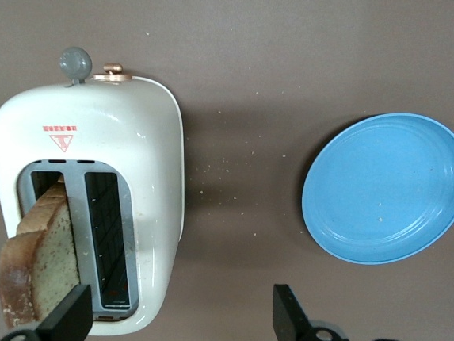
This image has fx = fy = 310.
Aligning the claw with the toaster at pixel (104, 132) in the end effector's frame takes 0.059 m to the left and 0.087 m up.
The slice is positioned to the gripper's left.
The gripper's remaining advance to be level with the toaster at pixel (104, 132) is 0.060 m.
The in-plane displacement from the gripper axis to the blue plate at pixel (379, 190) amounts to 0.235 m to the right and 0.022 m up.
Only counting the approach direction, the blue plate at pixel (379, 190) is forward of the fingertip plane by 0.229 m.
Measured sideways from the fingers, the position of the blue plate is 0.235 m to the right.
